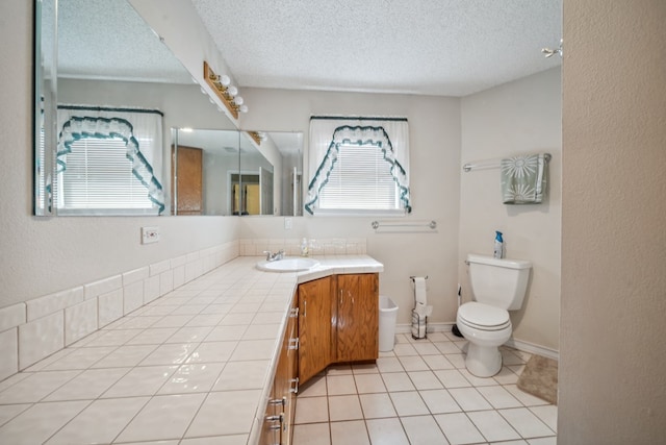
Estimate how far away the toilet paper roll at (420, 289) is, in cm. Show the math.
Edge pixels: (420, 276), (420, 304)
True size ≈ 26.1 cm
Apparent size = 304 − 276 = 28 px
Focal length ≈ 240 px
Distance = focal length × true size ÷ apparent size = 240 × 26.1 ÷ 28 = 223.7 cm
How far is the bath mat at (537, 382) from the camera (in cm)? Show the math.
Edge pixels: (532, 354), (555, 405)
True size ≈ 40.2 cm
Apparent size = √((555 − 532)² + (405 − 354)²) = 56 px
Distance = focal length × true size ÷ apparent size = 240 × 40.2 ÷ 56 = 172.3 cm
